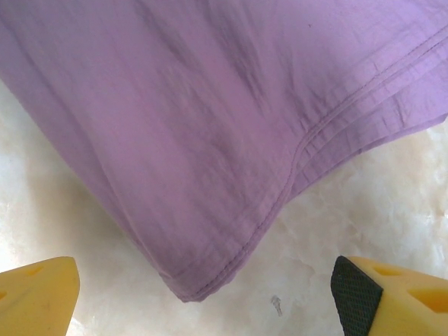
Quick one: fingertip distance to the lilac cloth at 198,94?
Answer:
Roughly 3.3 inches
